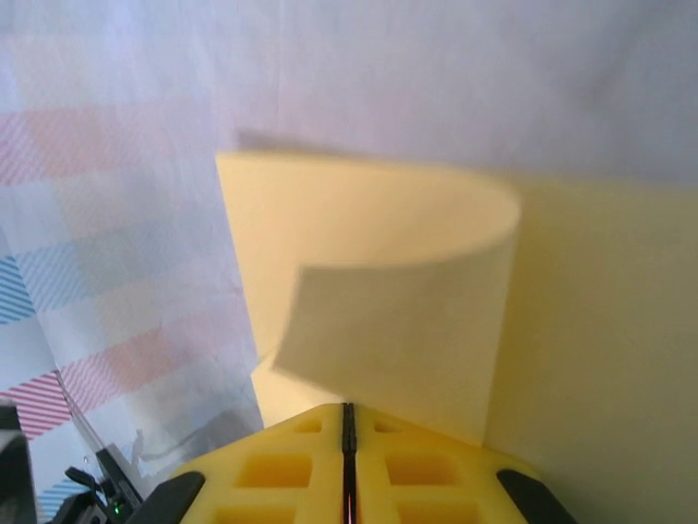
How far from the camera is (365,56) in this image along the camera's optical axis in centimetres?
6.2

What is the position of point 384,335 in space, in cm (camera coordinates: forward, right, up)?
(7.8, 0.7, -1.3)

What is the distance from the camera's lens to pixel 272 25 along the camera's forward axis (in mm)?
74

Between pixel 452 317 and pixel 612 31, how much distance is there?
0.041 metres

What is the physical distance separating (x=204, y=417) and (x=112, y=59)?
0.132 meters

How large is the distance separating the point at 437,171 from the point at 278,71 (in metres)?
0.037

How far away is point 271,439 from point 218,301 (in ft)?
0.205

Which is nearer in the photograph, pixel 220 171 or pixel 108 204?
pixel 220 171

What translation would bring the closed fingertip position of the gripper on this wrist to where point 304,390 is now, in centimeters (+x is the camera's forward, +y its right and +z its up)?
(1.2, -1.1, 0.4)

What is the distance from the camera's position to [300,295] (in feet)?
0.303

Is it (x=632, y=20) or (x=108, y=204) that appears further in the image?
(x=108, y=204)

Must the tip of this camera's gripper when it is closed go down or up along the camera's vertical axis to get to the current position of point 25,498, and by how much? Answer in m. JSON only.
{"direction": "down", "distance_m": 0.034}

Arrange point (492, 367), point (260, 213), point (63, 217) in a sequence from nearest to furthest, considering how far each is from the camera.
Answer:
point (492, 367), point (260, 213), point (63, 217)

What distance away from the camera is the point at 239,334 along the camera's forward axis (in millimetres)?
123

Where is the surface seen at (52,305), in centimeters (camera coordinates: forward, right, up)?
(39.7, -27.2, -3.9)

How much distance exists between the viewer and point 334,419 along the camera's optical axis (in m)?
0.080

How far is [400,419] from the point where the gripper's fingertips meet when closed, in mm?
17

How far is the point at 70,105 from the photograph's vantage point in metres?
0.169

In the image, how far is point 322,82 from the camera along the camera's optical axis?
70 mm

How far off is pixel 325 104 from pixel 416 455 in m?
0.059

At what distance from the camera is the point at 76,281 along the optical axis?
27.6 cm

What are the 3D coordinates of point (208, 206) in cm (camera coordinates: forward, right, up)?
(11.2, -3.5, 1.5)

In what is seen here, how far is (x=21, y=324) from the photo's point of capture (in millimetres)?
564

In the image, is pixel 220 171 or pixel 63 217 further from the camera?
pixel 63 217

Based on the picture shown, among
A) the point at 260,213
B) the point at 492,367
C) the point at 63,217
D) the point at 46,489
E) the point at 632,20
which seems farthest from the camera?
the point at 46,489

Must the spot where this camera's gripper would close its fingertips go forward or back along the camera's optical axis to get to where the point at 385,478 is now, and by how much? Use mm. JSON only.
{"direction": "back", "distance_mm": 32}

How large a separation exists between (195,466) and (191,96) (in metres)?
0.080
